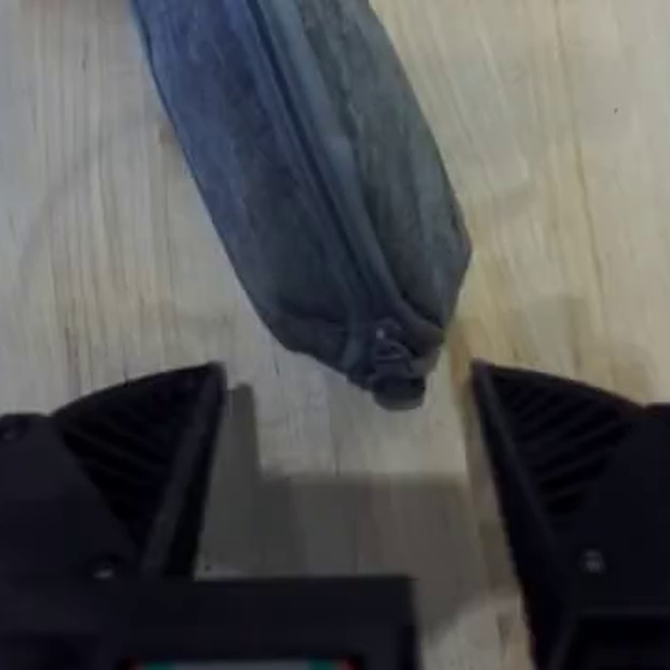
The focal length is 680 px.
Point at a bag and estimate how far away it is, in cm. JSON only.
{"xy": [283, 84], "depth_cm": 16.7}
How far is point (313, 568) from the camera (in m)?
0.24
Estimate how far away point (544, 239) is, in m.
0.26
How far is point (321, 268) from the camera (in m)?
0.19
